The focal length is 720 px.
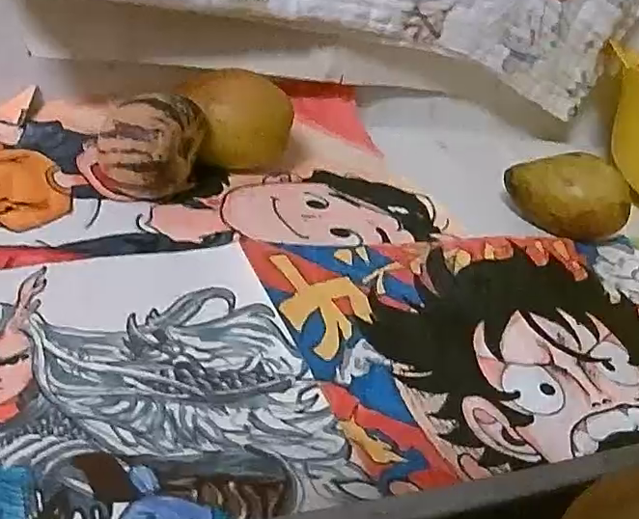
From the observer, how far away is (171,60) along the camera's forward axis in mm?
386

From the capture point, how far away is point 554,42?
0.469 metres

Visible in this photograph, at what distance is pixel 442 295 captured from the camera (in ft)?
1.065

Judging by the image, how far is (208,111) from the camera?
1.167 feet

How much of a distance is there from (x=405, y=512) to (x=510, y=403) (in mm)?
92

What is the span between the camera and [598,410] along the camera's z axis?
0.914 feet

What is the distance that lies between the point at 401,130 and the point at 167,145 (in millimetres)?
213

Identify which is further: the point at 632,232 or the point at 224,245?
the point at 632,232

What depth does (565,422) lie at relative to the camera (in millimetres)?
269

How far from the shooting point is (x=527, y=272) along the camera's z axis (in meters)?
0.357

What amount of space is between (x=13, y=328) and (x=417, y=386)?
0.151 m

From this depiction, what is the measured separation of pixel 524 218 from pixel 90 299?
0.268m

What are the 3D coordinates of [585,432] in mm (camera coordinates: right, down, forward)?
(107, 65, 266)

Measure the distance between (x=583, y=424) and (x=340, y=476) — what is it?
0.114m

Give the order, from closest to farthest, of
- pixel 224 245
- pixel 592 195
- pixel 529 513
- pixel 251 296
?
pixel 529 513
pixel 251 296
pixel 224 245
pixel 592 195

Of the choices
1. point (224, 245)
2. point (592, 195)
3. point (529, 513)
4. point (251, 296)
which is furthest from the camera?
point (592, 195)

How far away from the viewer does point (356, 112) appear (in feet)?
1.559

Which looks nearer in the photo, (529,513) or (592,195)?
(529,513)

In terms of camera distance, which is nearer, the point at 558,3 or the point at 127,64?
the point at 127,64

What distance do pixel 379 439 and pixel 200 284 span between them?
3.91 inches

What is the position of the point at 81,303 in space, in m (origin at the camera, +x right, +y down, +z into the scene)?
(-0.090, 0.014, 0.260)

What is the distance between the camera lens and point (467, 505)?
204 millimetres

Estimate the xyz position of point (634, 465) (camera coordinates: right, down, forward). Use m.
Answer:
(0.116, 0.070, 0.236)
